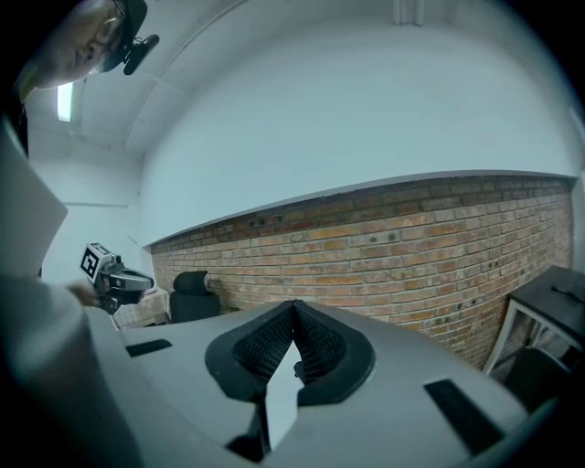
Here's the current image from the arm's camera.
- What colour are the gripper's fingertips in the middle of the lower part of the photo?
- Black
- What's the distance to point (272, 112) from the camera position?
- 594 mm.
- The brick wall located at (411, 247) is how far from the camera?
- That's 509 mm.
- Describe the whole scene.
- This is a wide fisheye view of an indoor room, with a gripper's fingers in the foreground and a wall that is brick below and plain and pale above. Part of a person wearing a cap shows at the upper left, and another device with a black-and-white square marker is at the left. A dark-topped table stands at the right.
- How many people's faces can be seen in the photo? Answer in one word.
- One
